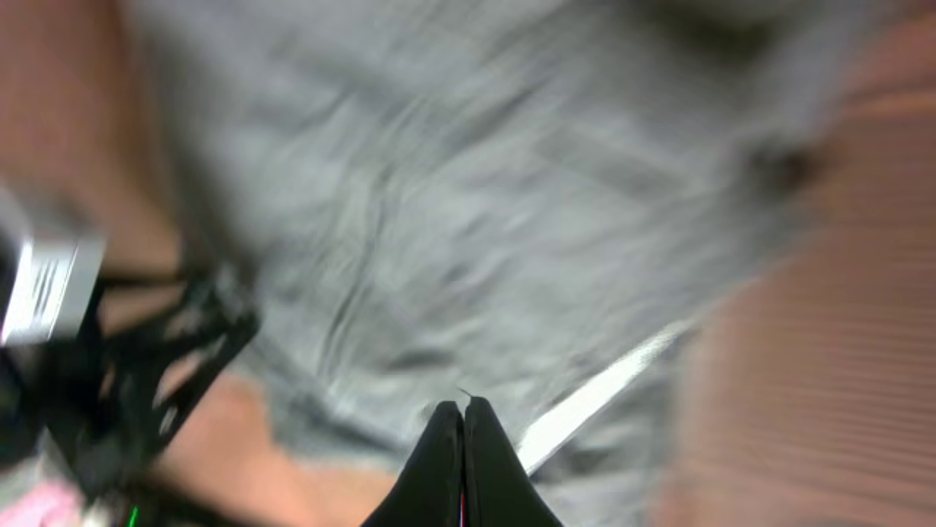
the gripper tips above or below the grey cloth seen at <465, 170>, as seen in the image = below
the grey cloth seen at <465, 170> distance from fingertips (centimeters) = 12
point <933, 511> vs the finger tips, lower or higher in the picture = lower
